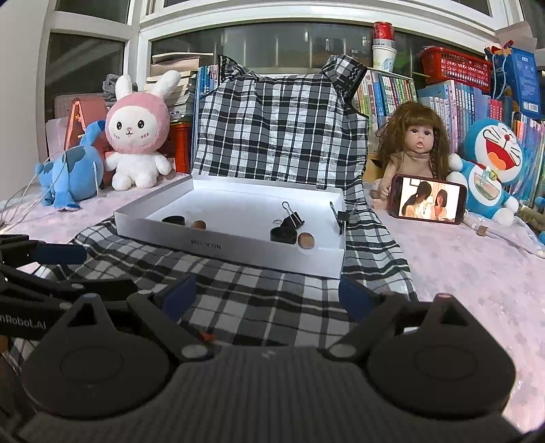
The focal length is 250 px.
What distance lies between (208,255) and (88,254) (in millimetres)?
165

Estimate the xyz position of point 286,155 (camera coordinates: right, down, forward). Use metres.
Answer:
(0.038, -0.137, 0.556)

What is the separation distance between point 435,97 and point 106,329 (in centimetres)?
76.3

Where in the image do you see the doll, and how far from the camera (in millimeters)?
(414, 150), 448 millimeters

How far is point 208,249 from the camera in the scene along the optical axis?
28.0 cm

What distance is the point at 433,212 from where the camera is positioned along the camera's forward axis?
41.4 cm

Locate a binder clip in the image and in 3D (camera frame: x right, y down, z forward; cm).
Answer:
(293, 218), at (3.5, 0.2, 36.2)

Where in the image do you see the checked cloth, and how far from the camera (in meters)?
(238, 290), 0.233 meters

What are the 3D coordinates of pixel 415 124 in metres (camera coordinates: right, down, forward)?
(0.295, -0.187, 0.427)

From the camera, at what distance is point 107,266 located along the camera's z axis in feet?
0.801

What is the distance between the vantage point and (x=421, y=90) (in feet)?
1.840

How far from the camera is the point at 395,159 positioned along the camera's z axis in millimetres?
480

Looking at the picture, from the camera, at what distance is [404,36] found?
60.4cm

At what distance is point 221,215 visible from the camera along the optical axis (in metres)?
0.392

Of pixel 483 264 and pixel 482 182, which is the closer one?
pixel 483 264

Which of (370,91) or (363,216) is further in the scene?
(370,91)

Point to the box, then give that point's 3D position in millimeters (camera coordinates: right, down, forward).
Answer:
(218, 244), at (-55, 30, 274)

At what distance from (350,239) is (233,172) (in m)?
0.334

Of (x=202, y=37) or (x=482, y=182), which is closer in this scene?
(x=482, y=182)

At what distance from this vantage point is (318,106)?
0.534 meters

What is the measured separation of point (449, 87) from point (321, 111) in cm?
36.5

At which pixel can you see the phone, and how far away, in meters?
(428,203), 0.414 meters
